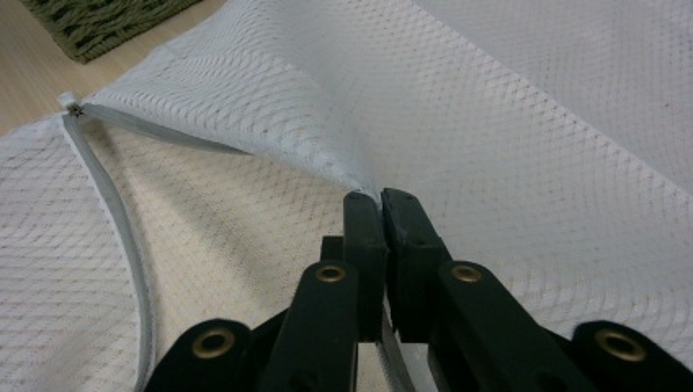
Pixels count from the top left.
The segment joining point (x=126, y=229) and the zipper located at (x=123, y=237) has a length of 0.5cm.
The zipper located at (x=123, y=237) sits 17.3cm from the camera.
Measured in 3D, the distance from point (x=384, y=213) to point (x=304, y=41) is 14.1cm.
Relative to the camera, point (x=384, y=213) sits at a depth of 9.9cm.
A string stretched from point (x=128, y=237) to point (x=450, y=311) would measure 16.7cm.
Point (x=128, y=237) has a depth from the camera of 17.5cm.
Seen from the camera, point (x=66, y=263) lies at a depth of 17.1cm.
